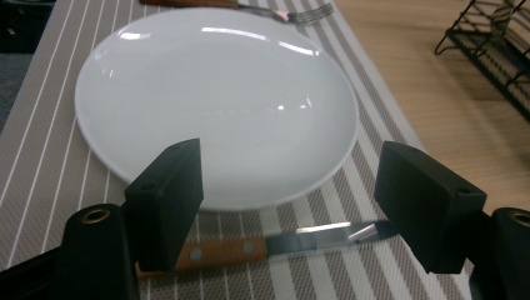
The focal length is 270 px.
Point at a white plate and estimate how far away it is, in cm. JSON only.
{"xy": [210, 74], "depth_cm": 22.8}
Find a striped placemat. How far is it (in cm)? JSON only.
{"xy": [55, 179], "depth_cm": 15.7}
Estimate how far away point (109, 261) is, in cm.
5.1
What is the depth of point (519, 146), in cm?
25.1
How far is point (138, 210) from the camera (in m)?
0.066
